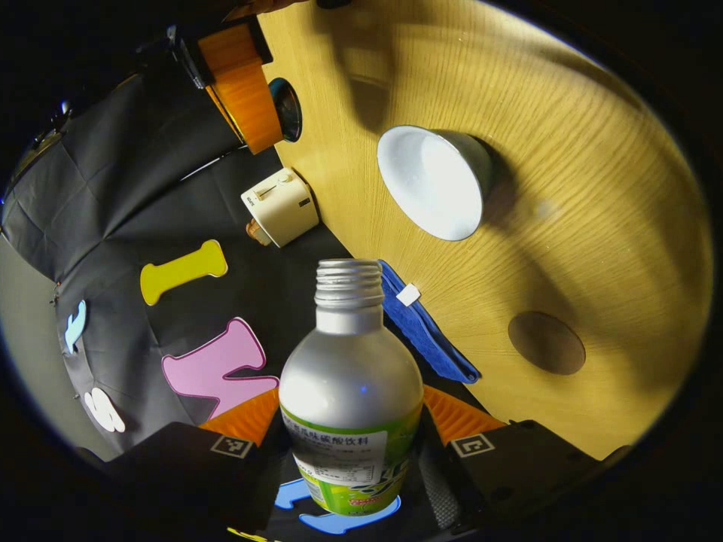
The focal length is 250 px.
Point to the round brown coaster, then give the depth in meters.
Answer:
(546,343), 0.191 meters

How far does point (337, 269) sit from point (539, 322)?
0.715 ft

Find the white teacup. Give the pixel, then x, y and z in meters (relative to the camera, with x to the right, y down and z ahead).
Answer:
(431,180), at (0.047, -0.068, 0.145)

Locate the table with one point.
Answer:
(586,188)

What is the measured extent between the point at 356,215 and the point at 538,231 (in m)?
0.36

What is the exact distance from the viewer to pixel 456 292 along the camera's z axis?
0.32 m

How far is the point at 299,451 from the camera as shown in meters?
0.08

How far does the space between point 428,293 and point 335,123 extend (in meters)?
0.34

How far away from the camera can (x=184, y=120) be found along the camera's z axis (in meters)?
0.44

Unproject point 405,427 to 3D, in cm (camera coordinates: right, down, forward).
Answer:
(1.9, 7.3, 7.9)

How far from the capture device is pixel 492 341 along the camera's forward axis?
0.987 ft

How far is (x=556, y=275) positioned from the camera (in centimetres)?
14.0

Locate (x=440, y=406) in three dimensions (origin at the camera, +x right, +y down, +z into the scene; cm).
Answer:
(4.1, 7.9, 10.1)

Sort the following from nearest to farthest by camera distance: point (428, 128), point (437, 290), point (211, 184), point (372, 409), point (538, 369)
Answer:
point (372, 409), point (428, 128), point (538, 369), point (437, 290), point (211, 184)

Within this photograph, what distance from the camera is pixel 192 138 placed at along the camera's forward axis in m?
0.47

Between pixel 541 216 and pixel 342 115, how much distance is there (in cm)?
24.4

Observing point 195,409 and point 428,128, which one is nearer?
point 428,128

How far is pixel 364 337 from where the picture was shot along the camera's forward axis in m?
0.09

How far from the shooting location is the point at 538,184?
10.9 cm

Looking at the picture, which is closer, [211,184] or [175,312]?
[175,312]
